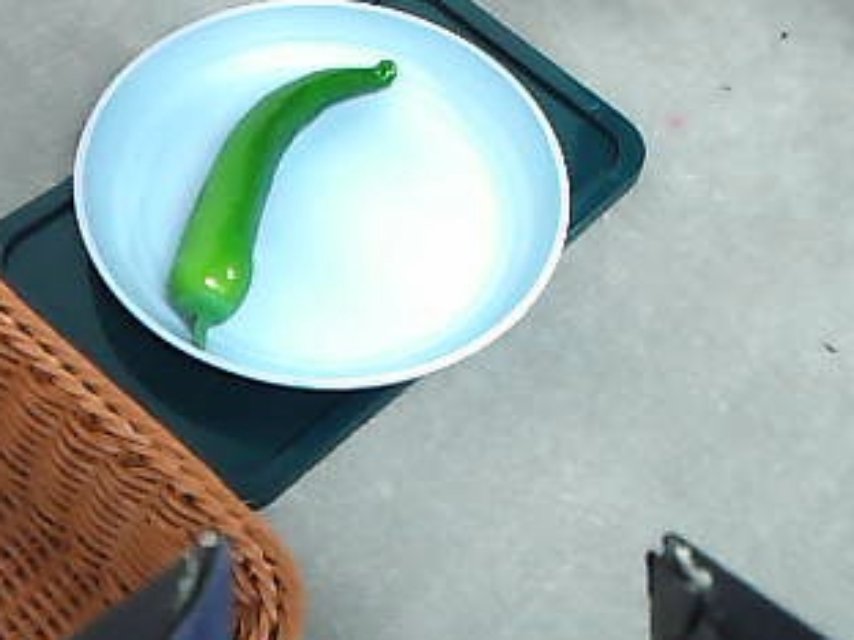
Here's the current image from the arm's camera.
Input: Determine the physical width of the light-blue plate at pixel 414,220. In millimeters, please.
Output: 200 mm
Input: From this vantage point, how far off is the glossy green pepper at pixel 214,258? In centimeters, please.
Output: 47.3 cm
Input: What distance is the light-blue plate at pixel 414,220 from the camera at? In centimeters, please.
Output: 53.1 cm
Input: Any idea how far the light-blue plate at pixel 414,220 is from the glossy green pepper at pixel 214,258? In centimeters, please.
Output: 9.7 cm
